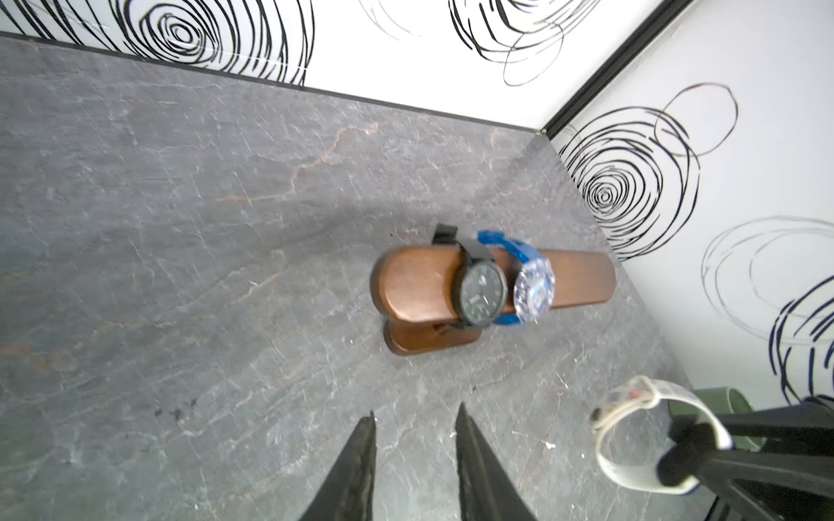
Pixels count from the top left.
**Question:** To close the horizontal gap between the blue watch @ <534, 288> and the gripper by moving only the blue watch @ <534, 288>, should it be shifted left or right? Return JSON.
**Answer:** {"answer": "left"}

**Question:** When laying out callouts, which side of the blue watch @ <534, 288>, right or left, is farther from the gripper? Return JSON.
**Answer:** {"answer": "right"}

